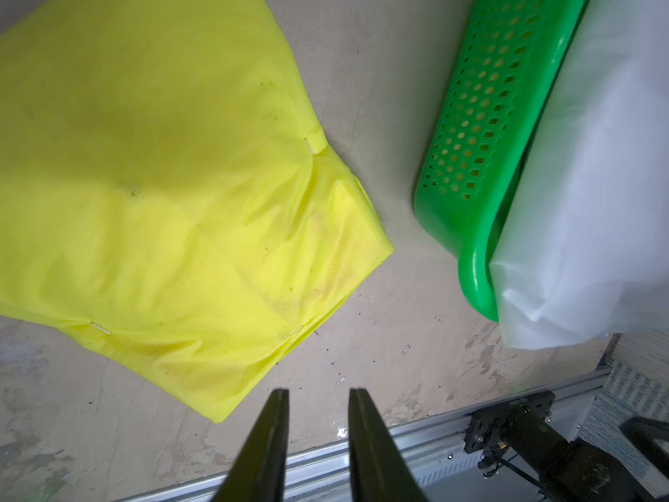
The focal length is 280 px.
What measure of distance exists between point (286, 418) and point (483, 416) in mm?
434

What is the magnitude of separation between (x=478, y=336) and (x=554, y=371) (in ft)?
0.820

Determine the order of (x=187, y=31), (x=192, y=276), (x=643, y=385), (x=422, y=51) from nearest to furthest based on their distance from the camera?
(x=187, y=31) → (x=192, y=276) → (x=422, y=51) → (x=643, y=385)

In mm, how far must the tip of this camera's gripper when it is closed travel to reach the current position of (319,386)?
199

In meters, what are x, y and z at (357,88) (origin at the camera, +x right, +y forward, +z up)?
(0.016, 0.197, 0.108)

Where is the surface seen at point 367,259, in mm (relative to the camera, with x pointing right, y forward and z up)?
(25, 215, -6)

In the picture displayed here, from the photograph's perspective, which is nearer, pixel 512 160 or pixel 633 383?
pixel 512 160

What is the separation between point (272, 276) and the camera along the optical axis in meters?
0.186

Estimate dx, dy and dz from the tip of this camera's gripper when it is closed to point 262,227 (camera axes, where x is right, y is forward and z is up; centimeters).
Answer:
(-4.2, 7.4, 6.2)

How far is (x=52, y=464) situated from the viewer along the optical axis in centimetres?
19.9

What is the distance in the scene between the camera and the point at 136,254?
145 millimetres

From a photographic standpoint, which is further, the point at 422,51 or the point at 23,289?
the point at 422,51

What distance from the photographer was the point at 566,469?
0.385m

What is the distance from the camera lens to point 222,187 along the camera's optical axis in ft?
0.501

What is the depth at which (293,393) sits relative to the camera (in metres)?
0.269

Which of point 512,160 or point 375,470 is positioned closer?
point 375,470

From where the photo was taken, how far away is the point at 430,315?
31.2 cm

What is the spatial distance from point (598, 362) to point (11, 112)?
2.801ft

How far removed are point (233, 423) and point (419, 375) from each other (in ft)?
0.691

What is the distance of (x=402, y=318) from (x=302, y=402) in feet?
0.416

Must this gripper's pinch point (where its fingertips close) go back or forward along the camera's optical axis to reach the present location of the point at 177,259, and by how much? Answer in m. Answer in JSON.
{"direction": "forward", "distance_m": 0.059}

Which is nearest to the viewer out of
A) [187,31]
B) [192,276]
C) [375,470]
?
[375,470]

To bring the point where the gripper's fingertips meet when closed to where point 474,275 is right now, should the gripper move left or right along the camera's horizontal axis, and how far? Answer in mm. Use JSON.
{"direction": "right", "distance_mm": 84}

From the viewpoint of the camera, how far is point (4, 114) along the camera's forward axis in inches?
4.55

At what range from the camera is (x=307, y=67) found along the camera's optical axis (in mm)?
180

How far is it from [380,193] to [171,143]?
0.154 metres

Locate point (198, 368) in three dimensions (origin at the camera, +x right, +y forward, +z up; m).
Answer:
(-0.095, 0.194, -0.076)
